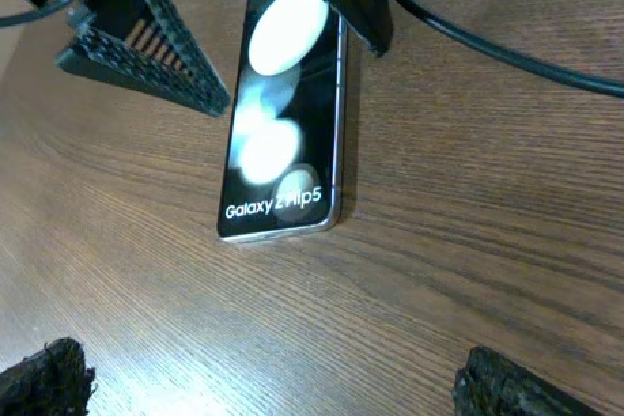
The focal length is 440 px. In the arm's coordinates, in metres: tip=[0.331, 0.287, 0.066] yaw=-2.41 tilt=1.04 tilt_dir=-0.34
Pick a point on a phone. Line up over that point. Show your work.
Phone: at (283, 170)
Spot straight below the gripper: (420, 381)
Error right in the image ~ -0.053 m
Error up in the image ~ 0.096 m
Image right, in the arm's axes = (cos(yaw), sin(yaw)) = (cos(-2.41), sin(-2.41)) = (-0.744, -0.668)
Image up, in the arm's axes = (-sin(yaw), cos(yaw)) = (0.668, -0.744)
Move = error right * image right + error up * image up = -0.053 * (-0.744, -0.668) + 0.096 * (0.668, -0.744) = (0.104, -0.036) m
Target = tip + move = (0.331, 0.287) + (0.104, -0.036) = (0.435, 0.251) m
Distance to move = sqrt(0.104**2 + (-0.036)**2) = 0.110 m
Lined up to begin with (within 0.02 m)? 0.110 >= 0.02, so no
